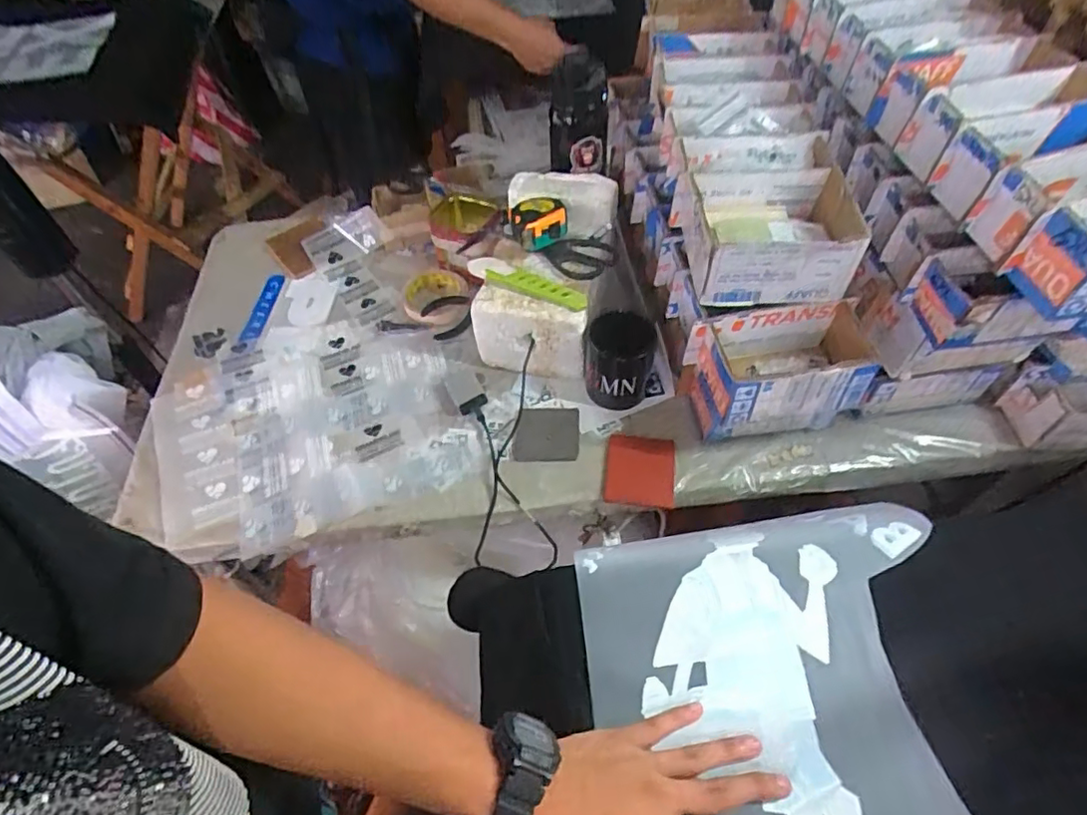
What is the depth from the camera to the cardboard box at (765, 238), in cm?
65.3
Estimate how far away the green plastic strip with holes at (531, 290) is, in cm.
72.6
